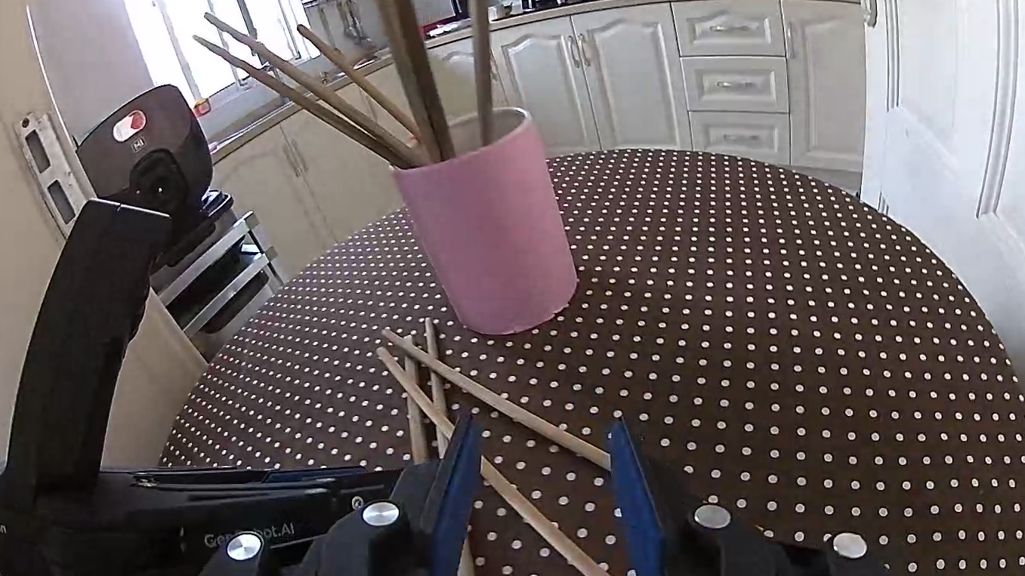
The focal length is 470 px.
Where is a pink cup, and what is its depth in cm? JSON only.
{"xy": [485, 209], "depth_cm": 21.7}
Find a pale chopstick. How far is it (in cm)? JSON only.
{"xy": [506, 488], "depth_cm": 18.9}
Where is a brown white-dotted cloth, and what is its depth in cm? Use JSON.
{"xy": [782, 342], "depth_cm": 21.4}
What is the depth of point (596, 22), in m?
1.510
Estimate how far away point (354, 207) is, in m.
1.780
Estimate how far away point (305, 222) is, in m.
1.589
